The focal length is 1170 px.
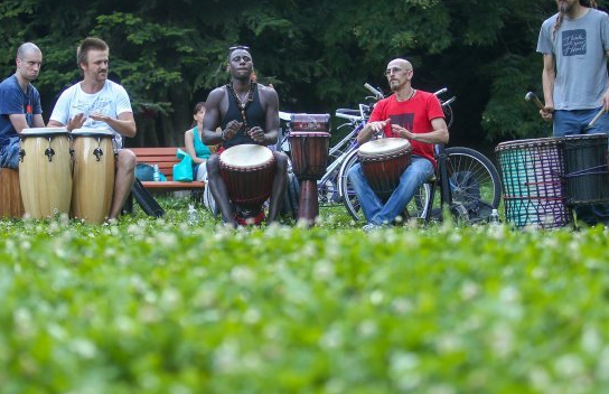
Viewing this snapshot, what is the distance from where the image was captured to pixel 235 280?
4.05 m

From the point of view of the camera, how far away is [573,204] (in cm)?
946

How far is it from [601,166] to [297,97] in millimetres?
16673

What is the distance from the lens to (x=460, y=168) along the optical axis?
12.3 meters

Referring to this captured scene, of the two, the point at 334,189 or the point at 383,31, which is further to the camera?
the point at 383,31

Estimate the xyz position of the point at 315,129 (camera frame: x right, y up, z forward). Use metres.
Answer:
(0.10, 0.63, 10.88)

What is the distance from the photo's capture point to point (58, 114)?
38.5 ft

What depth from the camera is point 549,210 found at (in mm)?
9623

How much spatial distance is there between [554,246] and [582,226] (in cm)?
450

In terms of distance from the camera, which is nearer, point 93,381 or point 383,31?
point 93,381

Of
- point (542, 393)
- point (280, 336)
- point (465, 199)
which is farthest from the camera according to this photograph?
point (465, 199)

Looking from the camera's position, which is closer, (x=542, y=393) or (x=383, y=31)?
(x=542, y=393)

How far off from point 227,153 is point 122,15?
39.3 ft

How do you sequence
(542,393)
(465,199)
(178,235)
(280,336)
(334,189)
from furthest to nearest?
1. (334,189)
2. (465,199)
3. (178,235)
4. (280,336)
5. (542,393)

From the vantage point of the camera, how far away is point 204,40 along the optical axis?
73.7 feet

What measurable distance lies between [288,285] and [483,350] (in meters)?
1.06

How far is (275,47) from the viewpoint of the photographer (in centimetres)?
2373

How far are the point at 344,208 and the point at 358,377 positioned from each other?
13397 millimetres

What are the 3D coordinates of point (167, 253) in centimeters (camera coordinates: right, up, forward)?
(-60, -25, 509)

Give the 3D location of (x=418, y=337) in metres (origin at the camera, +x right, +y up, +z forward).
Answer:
(0.30, -0.37, 3.09)

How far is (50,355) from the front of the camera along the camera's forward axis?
2970 millimetres

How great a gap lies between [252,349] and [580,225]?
7.03m

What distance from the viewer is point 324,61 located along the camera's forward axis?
2492 cm
